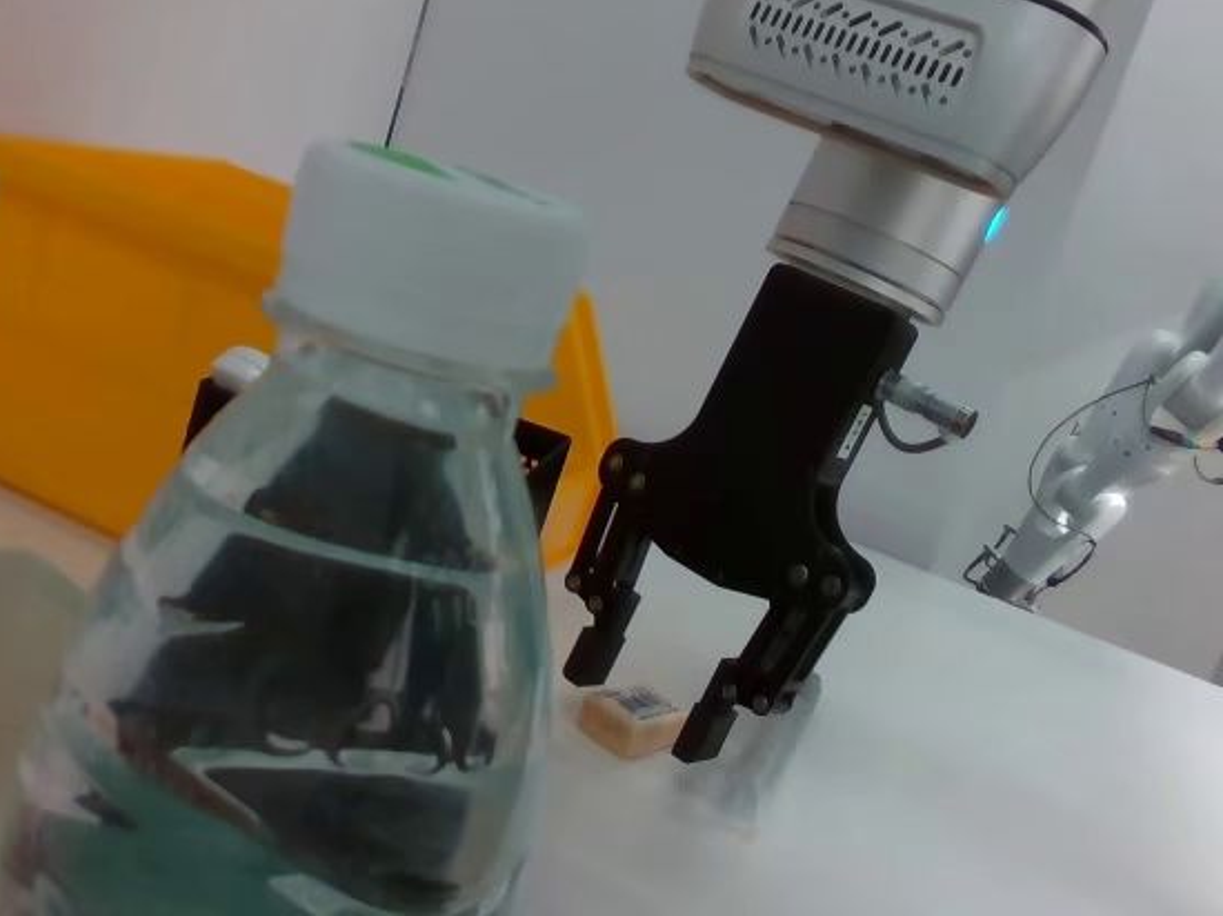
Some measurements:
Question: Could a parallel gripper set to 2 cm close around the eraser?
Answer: no

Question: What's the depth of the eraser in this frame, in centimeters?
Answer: That's 43.7 cm.

